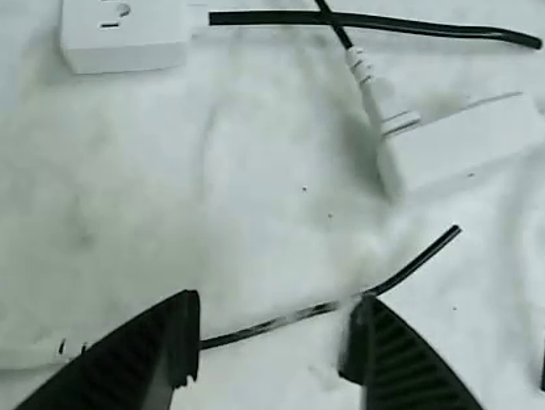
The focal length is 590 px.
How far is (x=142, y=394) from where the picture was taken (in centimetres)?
9.9

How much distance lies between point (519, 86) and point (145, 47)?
0.473 ft

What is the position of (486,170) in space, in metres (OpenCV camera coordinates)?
(0.071, -0.011, 0.208)

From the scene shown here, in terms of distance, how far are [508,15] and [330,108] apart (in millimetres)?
82

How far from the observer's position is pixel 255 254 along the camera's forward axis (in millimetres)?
218

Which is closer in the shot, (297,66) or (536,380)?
(536,380)

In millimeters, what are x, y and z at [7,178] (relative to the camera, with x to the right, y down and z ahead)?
(-105, -11, 229)

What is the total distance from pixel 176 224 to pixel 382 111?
0.08 meters

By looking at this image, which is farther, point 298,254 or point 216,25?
point 216,25

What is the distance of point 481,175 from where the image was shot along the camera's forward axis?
21.6 centimetres

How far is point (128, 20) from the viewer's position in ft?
0.75

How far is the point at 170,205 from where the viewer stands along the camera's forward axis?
225 millimetres

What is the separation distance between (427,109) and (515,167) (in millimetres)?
38

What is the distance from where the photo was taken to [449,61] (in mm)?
245

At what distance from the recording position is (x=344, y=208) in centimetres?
22.4

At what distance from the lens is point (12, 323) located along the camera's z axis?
20.9 cm

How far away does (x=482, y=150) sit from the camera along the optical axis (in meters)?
0.20

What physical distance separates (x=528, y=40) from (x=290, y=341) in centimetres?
14.8

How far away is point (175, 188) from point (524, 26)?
0.15 metres

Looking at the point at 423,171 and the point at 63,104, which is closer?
the point at 423,171

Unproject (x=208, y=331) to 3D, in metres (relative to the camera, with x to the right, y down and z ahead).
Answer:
(-0.023, 0.045, 0.209)
